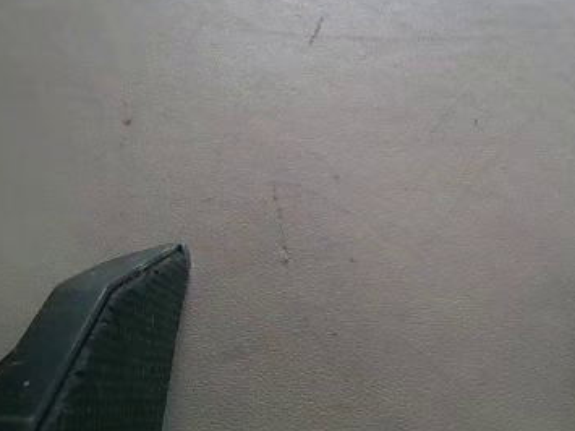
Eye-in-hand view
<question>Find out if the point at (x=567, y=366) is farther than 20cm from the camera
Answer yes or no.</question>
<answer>no</answer>
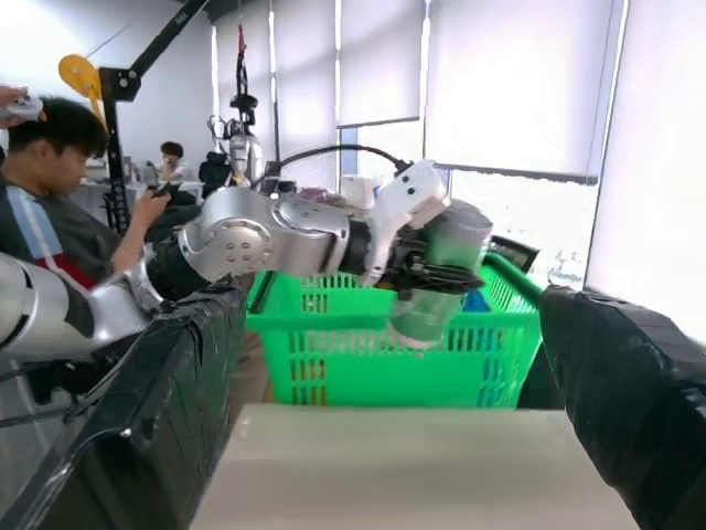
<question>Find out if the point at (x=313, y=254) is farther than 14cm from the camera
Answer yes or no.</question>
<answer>yes</answer>
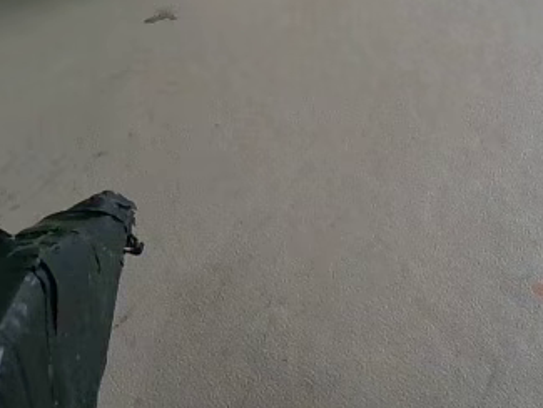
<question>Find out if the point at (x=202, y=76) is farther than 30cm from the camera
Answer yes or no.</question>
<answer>no</answer>
